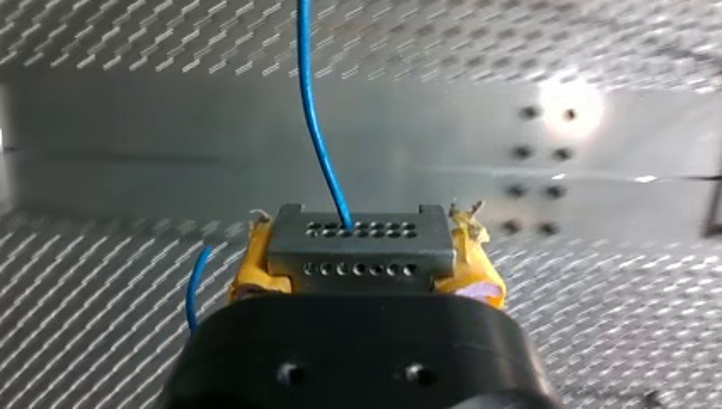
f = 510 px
> Quick check: how far is point <555, 236> from point <68, 258> (cm)?
Roughly 42.7 centimetres.
> distance from camera to point <68, 258> (cm)?
Roughly 44.8 centimetres.
> Can you tell how far point <159, 207> is from the camera (cm)?
Roughly 43.1 centimetres.
> Could you estimate how far point <365, 74> is from the camera (cm)?
Roughly 40.3 centimetres.
> Let me know the depth of point <462, 118>. Report lengths in cm.
Roughly 41.6 centimetres.
> Looking at this photo, what's the depth of point <19, 96> (cm)?
Roughly 40.9 centimetres.
> How far into the scene is point <545, 213>, counting from the camera (cm)?
Roughly 44.3 centimetres.
> Depth reading at point <555, 236> (cm)?
Roughly 44.9 centimetres.
